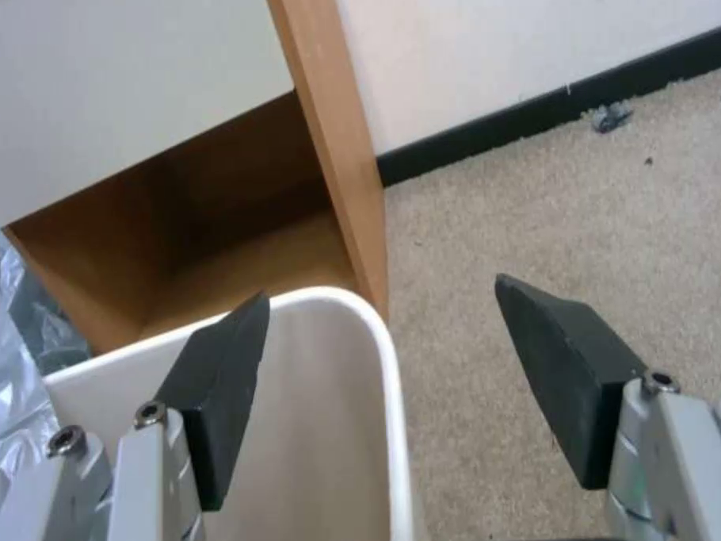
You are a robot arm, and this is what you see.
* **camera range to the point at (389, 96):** 747 mm
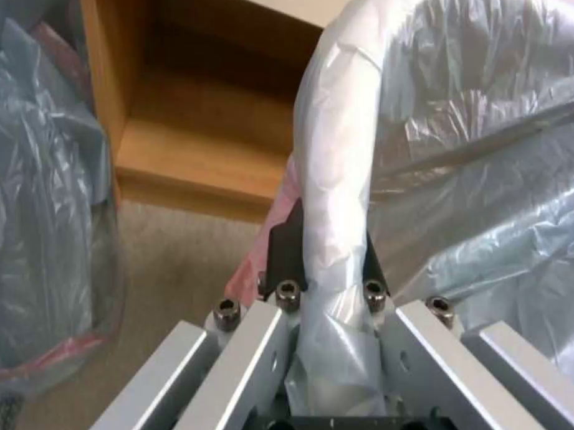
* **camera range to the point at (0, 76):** 309 mm
